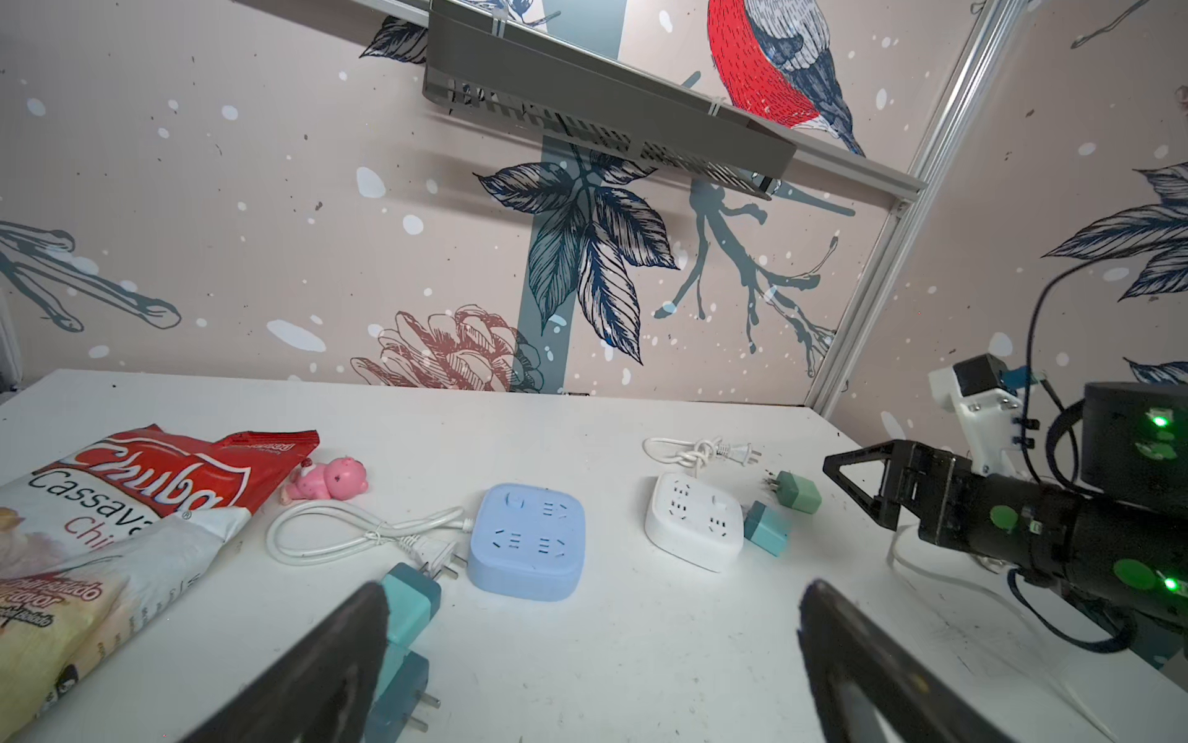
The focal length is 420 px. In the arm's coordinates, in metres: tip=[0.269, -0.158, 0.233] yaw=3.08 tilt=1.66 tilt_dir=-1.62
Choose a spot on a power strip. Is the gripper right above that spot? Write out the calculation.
Power strip: pixel (695, 514)
Where the gripper would land: below the image
Offset right in the image ~ 0.163 m
Offset up in the image ~ 0.283 m
Image right, in the arm's axes = (cos(yaw), sin(yaw)) = (cos(3.08), sin(3.08)) = (-0.998, 0.062)
Image up, in the arm's axes = (-sin(yaw), cos(yaw)) = (-0.062, -0.998)
Move = offset right * image right + offset up * image up = 0.163 * (-0.998, 0.062) + 0.283 * (-0.062, -0.998) = (-0.180, -0.272) m
Goal = tip + move = (0.269, -0.158) + (-0.180, -0.272) = (0.089, -0.430) m
Distance to move = sqrt((-0.180)**2 + (-0.272)**2) = 0.326 m
Lined up (within 0.02 m)? 0.326 >= 0.02, so no
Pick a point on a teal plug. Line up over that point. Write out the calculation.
Teal plug: pixel (765, 527)
Where the gripper would land: below the image
Offset right in the image ~ 0.247 m
Offset up in the image ~ 0.291 m
Image right, in the arm's axes = (cos(yaw), sin(yaw)) = (cos(3.08), sin(3.08)) = (-0.998, 0.062)
Image up, in the arm's axes = (-sin(yaw), cos(yaw)) = (-0.062, -0.998)
Move = offset right * image right + offset up * image up = 0.247 * (-0.998, 0.062) + 0.291 * (-0.062, -0.998) = (-0.265, -0.275) m
Goal = tip + move = (0.269, -0.158) + (-0.265, -0.275) = (0.004, -0.433) m
Distance to move = sqrt((-0.265)**2 + (-0.275)**2) = 0.382 m
Lined up before the move (within 0.02 m)? 0.382 >= 0.02, so no
